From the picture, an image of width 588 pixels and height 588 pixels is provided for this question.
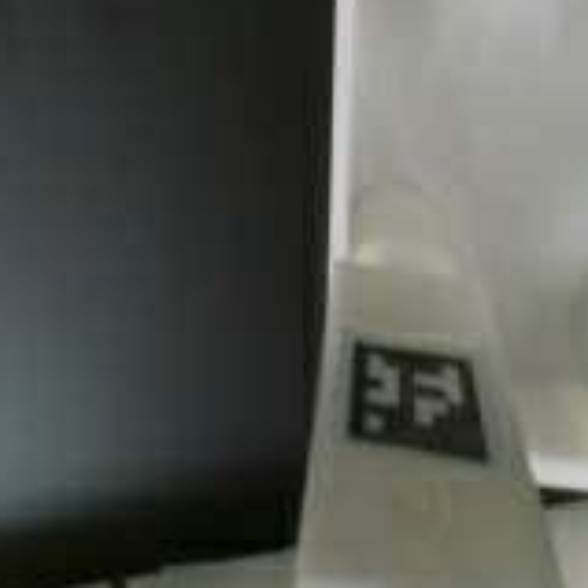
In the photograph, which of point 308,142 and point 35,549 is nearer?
point 308,142

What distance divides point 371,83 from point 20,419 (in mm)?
117

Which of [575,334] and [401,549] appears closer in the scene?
[401,549]

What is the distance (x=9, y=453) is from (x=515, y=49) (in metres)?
0.158

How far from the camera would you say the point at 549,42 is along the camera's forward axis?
0.470 ft

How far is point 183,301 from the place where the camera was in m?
0.167

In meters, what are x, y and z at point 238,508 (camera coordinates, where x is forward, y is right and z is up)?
(0.178, -0.017, -0.037)

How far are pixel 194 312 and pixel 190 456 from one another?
0.086 ft

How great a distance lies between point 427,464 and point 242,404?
100mm

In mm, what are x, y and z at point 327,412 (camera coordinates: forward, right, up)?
(85, 5, -10)

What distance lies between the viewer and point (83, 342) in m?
0.173

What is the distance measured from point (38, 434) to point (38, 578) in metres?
0.029

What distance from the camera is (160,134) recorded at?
6.24 inches

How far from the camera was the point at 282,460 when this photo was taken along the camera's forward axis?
0.174m

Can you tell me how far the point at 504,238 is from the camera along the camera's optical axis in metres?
0.153

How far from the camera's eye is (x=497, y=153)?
150 mm

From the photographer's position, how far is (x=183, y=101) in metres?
0.156

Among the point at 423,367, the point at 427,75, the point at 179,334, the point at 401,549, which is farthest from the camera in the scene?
the point at 179,334

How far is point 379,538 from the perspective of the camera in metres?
0.068

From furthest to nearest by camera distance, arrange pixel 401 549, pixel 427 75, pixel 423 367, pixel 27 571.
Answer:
pixel 27 571 → pixel 427 75 → pixel 423 367 → pixel 401 549

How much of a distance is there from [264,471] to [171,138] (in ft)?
0.198

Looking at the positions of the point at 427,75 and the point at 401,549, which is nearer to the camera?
the point at 401,549

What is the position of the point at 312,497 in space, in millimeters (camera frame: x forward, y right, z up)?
(73, 2, -14)
